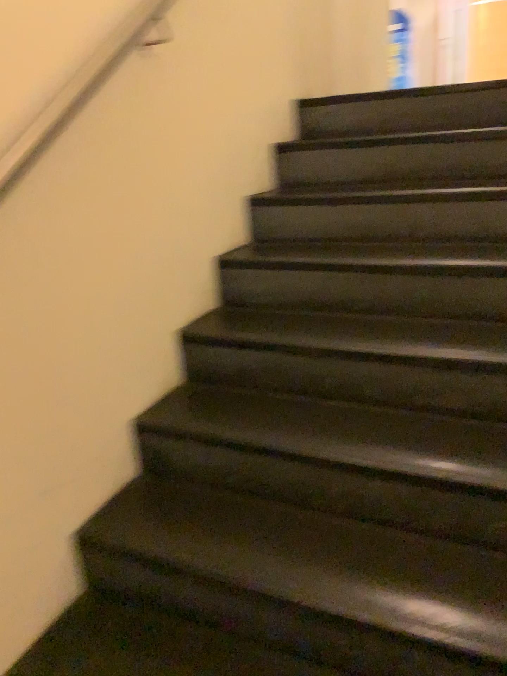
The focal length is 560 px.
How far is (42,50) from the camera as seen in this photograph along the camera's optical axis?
1134mm

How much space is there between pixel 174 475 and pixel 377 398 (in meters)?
0.59

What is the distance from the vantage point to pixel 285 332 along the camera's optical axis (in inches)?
65.7

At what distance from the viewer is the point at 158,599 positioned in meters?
1.33

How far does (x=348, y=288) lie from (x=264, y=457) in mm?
613

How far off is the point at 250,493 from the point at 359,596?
16.4 inches

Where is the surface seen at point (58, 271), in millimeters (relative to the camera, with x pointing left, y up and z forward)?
(422, 127, 1221)

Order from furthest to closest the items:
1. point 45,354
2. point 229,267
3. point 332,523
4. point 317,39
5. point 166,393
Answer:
point 317,39
point 229,267
point 166,393
point 332,523
point 45,354

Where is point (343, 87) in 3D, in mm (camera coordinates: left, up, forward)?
(-413, 1106, 2551)

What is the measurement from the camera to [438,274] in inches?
64.1

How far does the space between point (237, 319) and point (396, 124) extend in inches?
43.5

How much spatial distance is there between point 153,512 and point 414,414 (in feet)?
2.34

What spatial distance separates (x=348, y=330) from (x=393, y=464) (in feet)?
1.58

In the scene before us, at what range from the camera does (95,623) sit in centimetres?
130

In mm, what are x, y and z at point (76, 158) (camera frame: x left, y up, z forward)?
(389, 381, 1242)

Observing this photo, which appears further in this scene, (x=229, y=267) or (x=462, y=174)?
(x=462, y=174)

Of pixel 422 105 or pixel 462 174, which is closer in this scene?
pixel 462 174

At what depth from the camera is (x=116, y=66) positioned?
122 centimetres

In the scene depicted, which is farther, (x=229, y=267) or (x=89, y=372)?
(x=229, y=267)

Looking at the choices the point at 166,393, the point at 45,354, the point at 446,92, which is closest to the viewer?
the point at 45,354

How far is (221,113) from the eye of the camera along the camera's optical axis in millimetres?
1823

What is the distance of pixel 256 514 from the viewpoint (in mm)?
1383

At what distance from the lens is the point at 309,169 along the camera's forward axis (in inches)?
86.6
